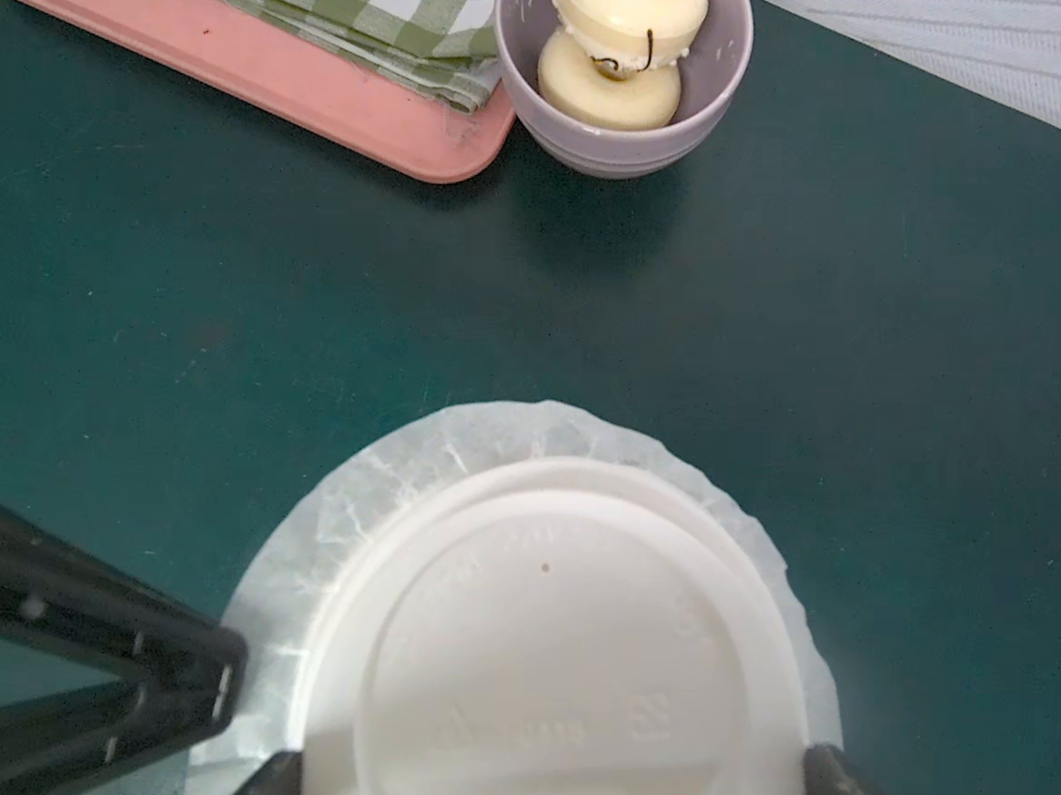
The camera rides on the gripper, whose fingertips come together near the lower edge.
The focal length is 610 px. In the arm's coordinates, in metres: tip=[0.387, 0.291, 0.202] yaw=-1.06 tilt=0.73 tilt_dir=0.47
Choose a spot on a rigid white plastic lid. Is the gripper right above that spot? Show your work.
Rigid white plastic lid: pixel (551, 700)
Spot straight below the gripper: (533, 793)
Error right in the image ≈ 0.002 m
Error up in the image ≈ 0.012 m
Image right, in the arm's axes = (cos(yaw), sin(yaw)) = (cos(-1.06), sin(-1.06)) = (0.489, -0.872)
Image up, in the arm's axes = (-sin(yaw), cos(yaw)) = (0.872, 0.489)
Move = error right × image right + error up × image up = 0.002 × (0.489, -0.872) + 0.012 × (0.872, 0.489) = (0.011, 0.004) m
Goal = tip + move = (0.387, 0.291) + (0.011, 0.004) = (0.398, 0.295) m
Distance to move = √(0.011² + 0.004²) = 0.012 m
Lined up (within 0.02 m)? 0.012 < 0.02, so yes
